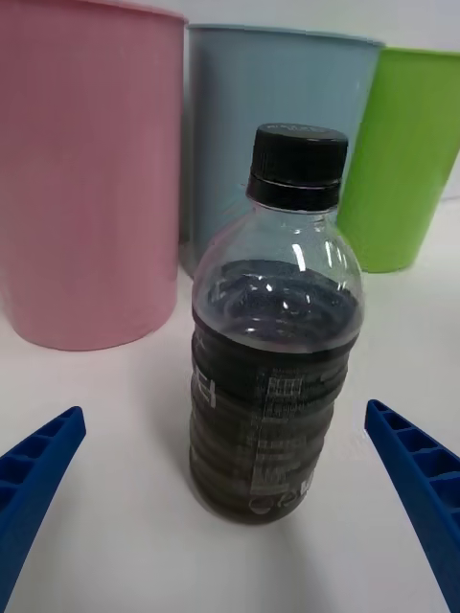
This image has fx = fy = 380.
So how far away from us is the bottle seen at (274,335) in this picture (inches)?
about 5 inches
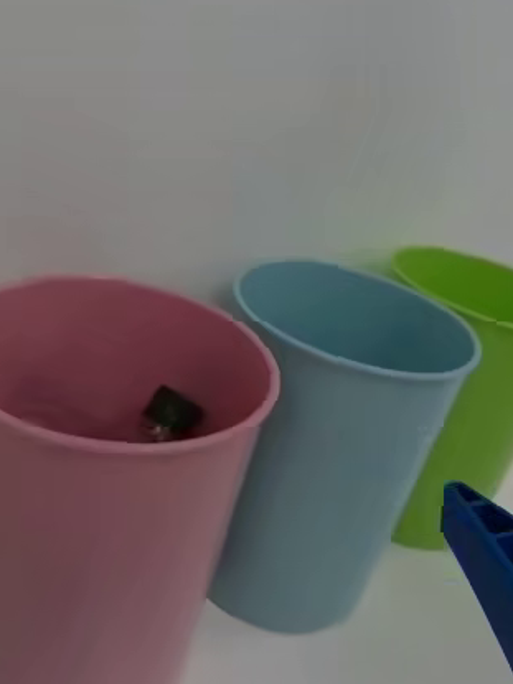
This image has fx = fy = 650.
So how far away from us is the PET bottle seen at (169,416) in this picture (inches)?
about 16 inches
